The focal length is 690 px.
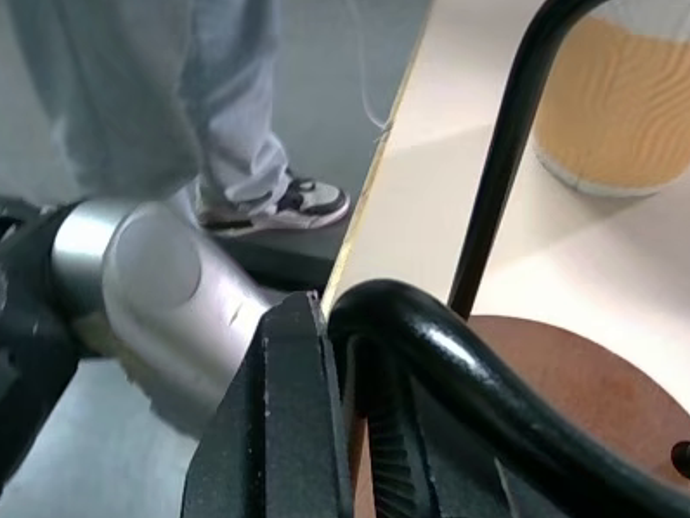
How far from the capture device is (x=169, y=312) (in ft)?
1.19

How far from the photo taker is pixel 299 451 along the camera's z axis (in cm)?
6.6

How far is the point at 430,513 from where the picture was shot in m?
0.07

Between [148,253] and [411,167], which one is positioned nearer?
[411,167]

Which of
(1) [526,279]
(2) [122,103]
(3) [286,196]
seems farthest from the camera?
(3) [286,196]

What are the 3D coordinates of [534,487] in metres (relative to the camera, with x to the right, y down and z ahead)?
(0.017, 0.020, 0.063)

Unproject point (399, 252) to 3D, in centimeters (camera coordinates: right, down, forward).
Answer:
(1.8, -0.2, 23.4)

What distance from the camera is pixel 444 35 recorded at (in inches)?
12.26

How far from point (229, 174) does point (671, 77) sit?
0.80 metres

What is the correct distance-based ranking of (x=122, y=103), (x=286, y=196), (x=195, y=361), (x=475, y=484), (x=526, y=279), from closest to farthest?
(x=475, y=484), (x=526, y=279), (x=195, y=361), (x=122, y=103), (x=286, y=196)

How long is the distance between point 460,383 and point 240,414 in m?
0.02

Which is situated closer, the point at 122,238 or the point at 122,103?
the point at 122,238

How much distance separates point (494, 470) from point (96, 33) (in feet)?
2.22

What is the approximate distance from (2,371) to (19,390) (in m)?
0.01

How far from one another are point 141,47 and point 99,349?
0.42 metres

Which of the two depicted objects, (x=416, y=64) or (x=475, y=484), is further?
(x=416, y=64)

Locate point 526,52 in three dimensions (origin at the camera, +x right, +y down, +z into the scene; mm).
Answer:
(27, -31, 105)

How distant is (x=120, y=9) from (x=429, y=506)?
657 mm

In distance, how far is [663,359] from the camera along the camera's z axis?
0.694 ft

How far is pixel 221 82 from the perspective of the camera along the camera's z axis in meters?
0.81

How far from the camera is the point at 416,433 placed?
0.233ft

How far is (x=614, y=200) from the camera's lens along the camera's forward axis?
252 mm

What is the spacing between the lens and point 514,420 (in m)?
0.06
